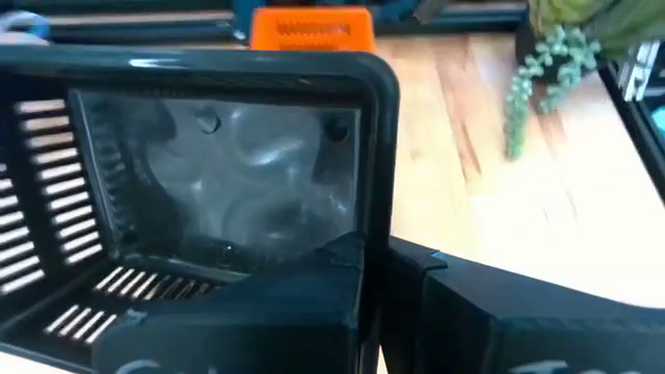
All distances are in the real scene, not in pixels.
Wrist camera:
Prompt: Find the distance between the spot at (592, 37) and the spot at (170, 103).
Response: About 14.3 inches.

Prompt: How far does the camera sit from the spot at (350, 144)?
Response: About 5.5 inches.

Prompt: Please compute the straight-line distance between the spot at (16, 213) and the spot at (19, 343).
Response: About 2.2 inches.

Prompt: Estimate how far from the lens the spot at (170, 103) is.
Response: About 6.1 inches.

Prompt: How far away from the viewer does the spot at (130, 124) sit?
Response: About 6.4 inches.

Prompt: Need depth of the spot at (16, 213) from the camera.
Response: About 5.9 inches.

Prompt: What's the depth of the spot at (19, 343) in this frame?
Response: About 5.6 inches.

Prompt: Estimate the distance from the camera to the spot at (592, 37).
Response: About 12.1 inches.

